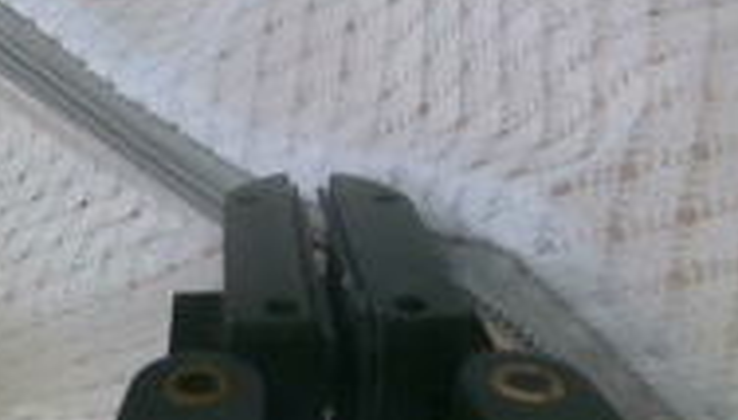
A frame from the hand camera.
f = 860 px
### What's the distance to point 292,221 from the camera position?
approx. 9.6 centimetres

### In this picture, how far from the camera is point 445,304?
approx. 7.8 centimetres

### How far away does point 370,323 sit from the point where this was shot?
approx. 7.7 centimetres

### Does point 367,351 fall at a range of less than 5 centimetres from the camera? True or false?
false

